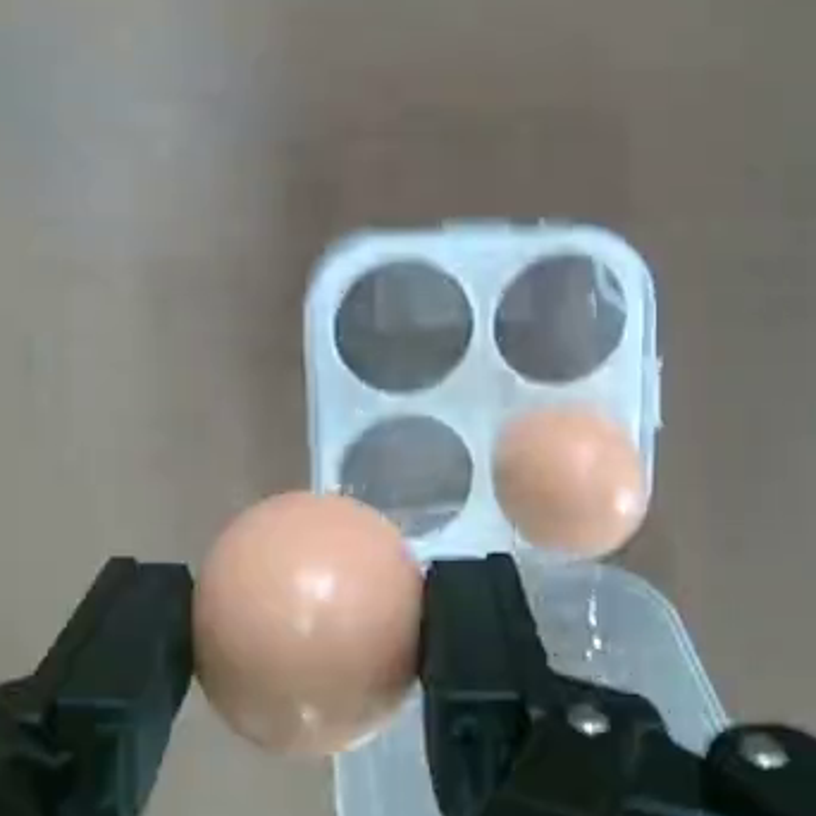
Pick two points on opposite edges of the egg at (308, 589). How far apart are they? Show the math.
Actual size ≈ 3.5 cm
Endpoints: (296, 753), (316, 494)
Apparent size = √((316 - 296)² + (753 - 494)²) = 260 px
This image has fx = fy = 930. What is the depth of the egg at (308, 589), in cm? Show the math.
Distance = focal length × actual size / apparent size = 930 × 3.5 / 260 = 12.5 cm
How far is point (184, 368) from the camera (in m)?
0.288
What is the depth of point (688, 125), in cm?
29.3
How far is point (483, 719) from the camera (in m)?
0.103
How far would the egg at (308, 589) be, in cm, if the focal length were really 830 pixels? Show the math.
Distance = focal length × actual size / apparent size = 830 × 3.5 / 260 = 11.2 cm
